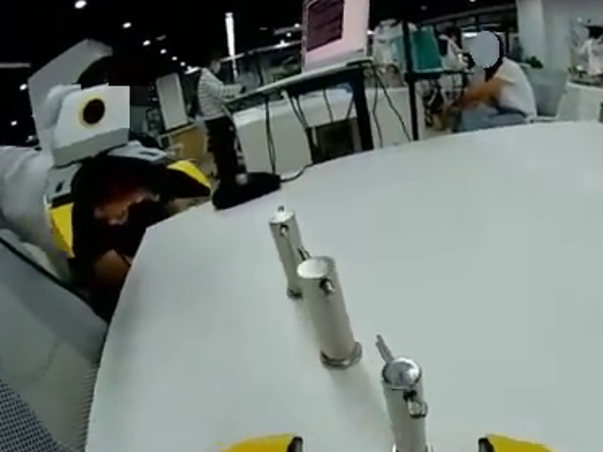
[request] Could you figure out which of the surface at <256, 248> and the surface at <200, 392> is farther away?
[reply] The surface at <256, 248>.
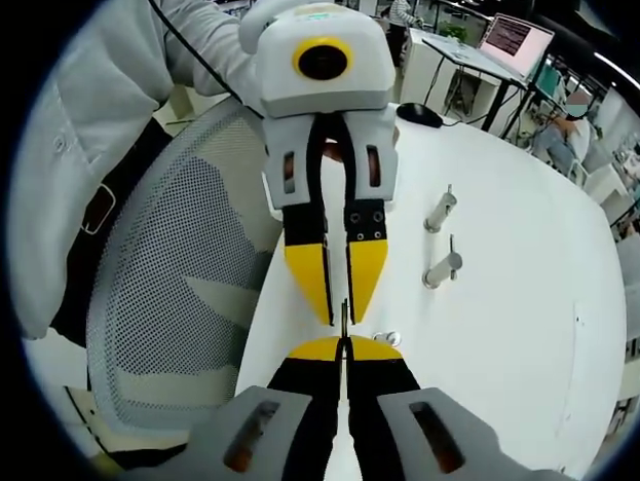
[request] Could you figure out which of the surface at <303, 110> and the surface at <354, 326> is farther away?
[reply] The surface at <354, 326>.
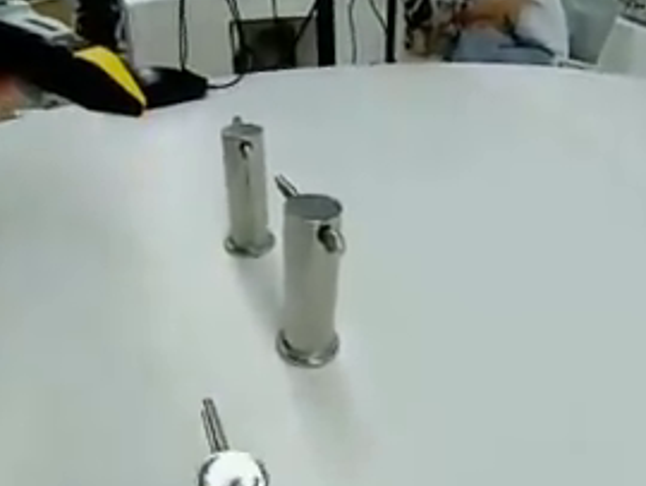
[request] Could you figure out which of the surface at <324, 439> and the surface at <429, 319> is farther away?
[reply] The surface at <429, 319>.
